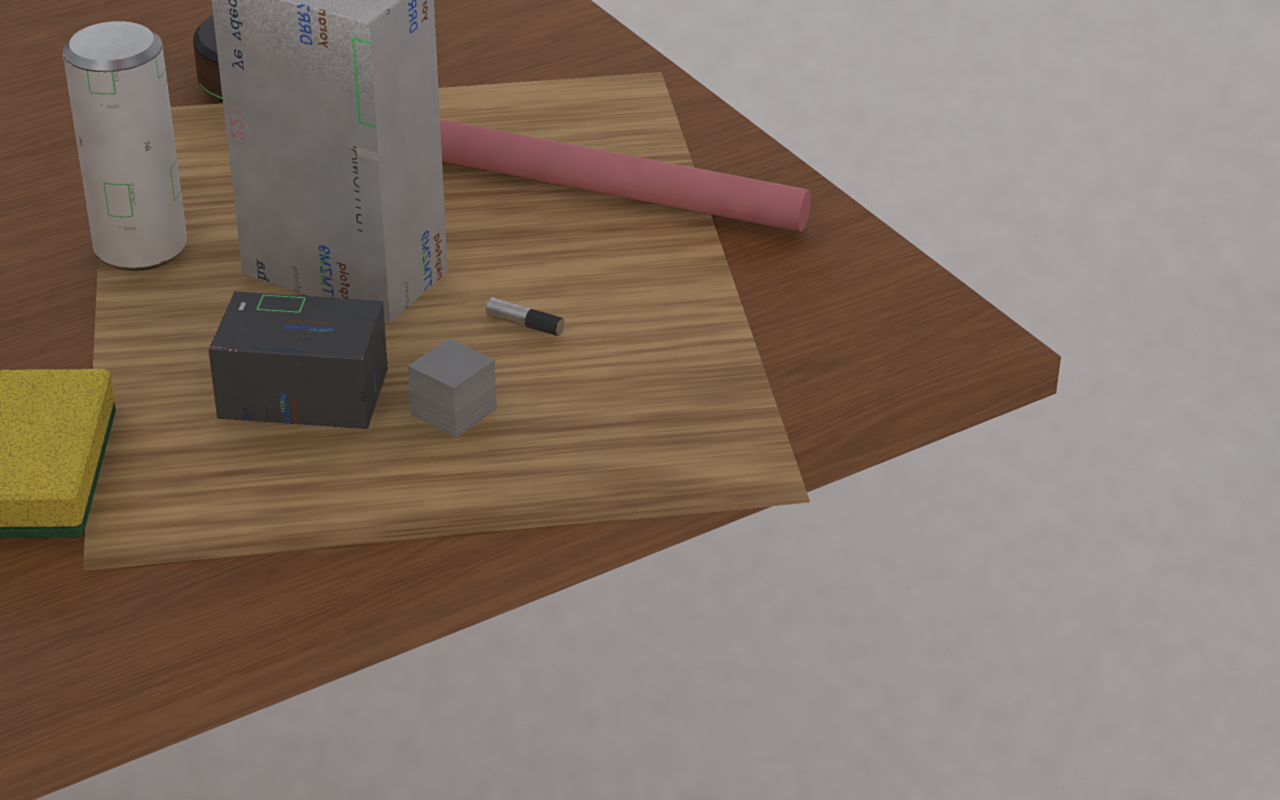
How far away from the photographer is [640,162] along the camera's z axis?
1.385 metres

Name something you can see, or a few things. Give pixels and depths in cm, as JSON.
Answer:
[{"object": "box", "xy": [299, 360], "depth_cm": 119.3}, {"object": "battery", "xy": [525, 316], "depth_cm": 128.4}]

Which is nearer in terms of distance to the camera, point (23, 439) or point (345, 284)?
point (23, 439)

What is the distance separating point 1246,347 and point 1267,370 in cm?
5.0

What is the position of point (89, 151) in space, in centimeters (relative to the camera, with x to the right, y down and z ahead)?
(-30.2, -13.6, 128.9)

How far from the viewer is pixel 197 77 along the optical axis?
4.929ft

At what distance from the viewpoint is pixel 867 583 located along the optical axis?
2500mm

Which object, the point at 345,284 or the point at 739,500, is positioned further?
the point at 345,284

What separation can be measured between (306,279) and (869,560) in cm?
132.0

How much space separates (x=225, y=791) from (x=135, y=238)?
1.049m

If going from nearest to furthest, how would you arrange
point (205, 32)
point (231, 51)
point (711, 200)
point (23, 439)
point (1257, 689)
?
point (23, 439), point (231, 51), point (711, 200), point (205, 32), point (1257, 689)

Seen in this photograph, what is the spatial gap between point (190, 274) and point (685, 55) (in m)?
2.187

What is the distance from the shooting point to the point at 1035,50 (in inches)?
136.61

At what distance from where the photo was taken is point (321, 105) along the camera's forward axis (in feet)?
4.038

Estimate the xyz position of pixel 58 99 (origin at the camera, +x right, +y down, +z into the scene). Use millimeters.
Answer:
(-370, -191, 1496)

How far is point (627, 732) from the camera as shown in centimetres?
231.8

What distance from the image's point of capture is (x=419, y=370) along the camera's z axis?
120.4cm

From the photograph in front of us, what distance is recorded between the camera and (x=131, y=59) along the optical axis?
1258 millimetres
